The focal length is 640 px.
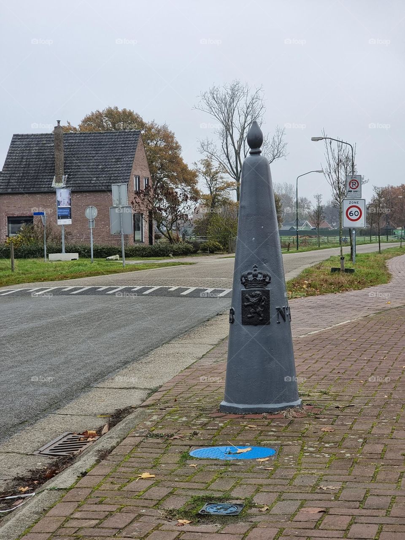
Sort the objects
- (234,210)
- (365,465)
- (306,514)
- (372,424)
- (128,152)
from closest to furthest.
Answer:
(306,514), (365,465), (372,424), (128,152), (234,210)

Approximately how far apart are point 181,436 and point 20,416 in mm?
1964

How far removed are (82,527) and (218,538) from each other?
0.70 metres

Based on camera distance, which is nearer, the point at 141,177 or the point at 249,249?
the point at 249,249

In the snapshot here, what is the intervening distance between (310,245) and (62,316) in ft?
190

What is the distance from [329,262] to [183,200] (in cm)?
1838

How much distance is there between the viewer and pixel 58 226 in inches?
1791

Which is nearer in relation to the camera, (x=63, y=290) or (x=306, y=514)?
(x=306, y=514)

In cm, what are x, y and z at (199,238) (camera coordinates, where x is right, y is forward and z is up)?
(-25, 5178, 257)

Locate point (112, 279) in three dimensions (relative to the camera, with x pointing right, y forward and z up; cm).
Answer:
(-308, 2197, -31)

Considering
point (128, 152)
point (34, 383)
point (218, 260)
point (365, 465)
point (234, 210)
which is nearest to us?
point (365, 465)

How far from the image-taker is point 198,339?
10.1 meters

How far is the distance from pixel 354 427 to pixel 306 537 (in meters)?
1.77

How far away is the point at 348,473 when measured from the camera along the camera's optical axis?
148 inches

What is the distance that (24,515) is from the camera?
136 inches

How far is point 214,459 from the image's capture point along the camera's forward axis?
412 centimetres

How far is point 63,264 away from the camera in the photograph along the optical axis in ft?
91.8

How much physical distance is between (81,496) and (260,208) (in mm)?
2615

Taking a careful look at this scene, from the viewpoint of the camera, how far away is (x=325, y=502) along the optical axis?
11.0 ft

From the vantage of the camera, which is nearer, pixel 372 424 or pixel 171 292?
pixel 372 424

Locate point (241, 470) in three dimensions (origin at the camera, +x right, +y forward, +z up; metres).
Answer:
(0.24, 3.91, -1.22)

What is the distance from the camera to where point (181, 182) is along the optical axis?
65.5 metres

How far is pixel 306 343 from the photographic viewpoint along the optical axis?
8.75 m
